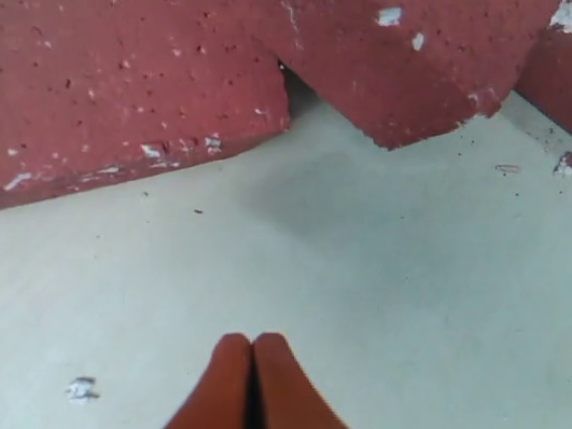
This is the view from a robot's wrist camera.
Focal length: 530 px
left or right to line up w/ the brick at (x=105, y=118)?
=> Left.
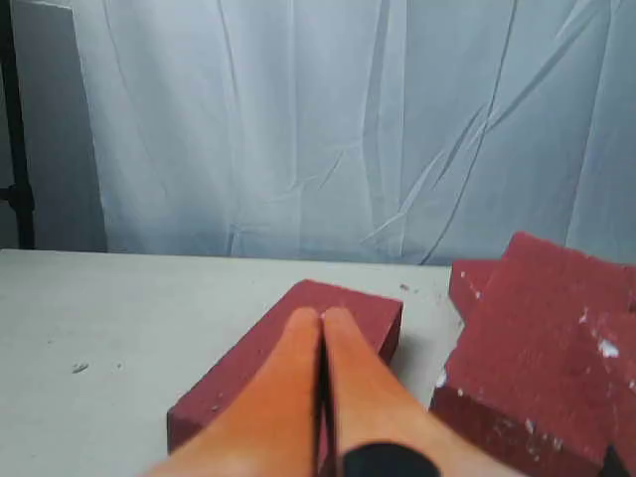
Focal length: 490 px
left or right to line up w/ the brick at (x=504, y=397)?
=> Right.
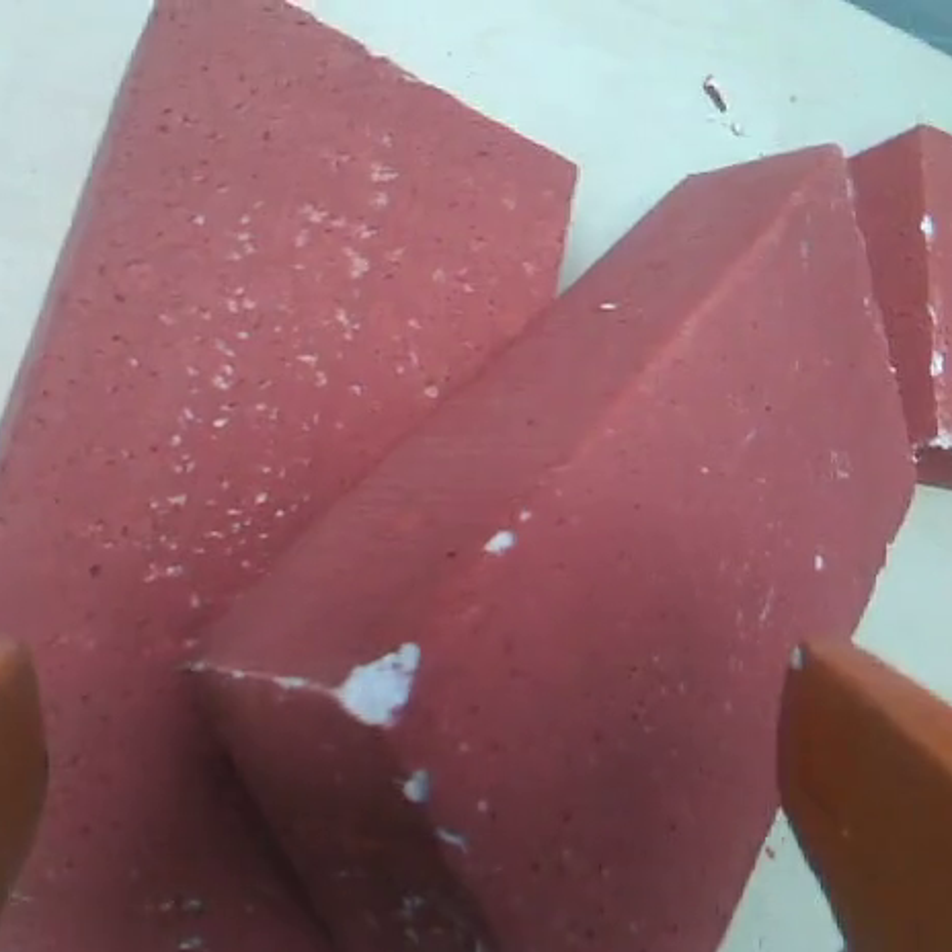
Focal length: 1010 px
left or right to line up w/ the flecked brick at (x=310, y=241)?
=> Left.
